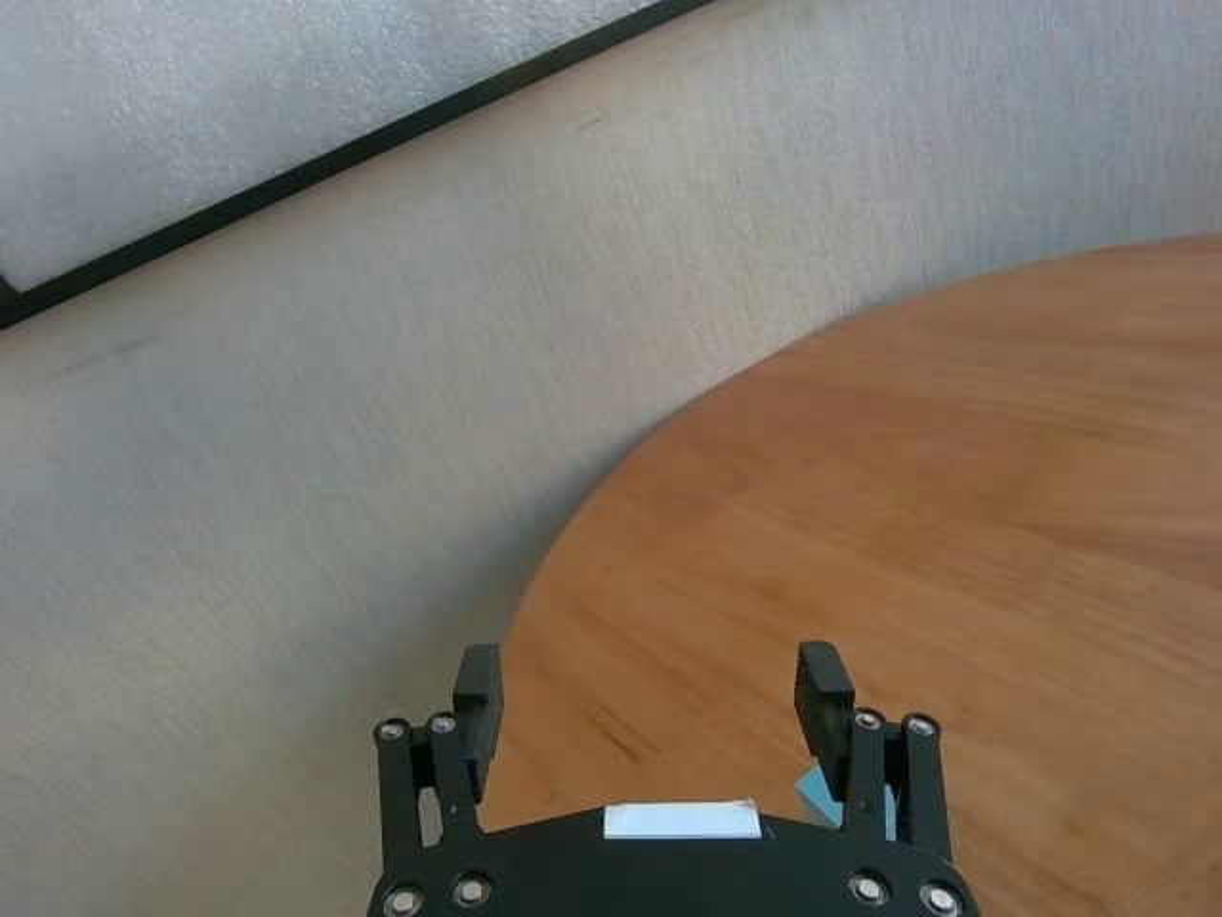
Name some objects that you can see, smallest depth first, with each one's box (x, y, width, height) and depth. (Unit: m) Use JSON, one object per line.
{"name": "light blue object", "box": [796, 766, 99, 75], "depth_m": 0.242}
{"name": "black framed window", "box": [0, 0, 708, 327], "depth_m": 0.366}

